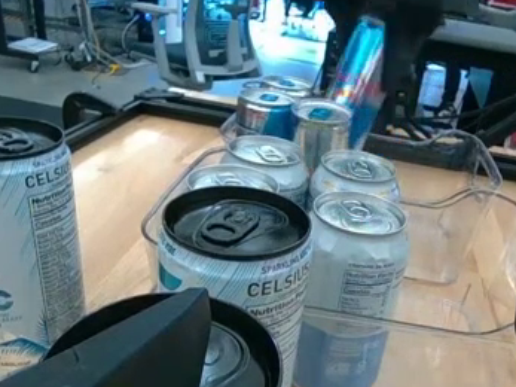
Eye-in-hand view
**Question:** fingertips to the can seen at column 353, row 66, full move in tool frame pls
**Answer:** 1.1 centimeters right / 4.4 centimeters up / 36.0 centimeters forward

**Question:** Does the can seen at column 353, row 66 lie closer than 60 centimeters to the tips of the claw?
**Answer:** Yes

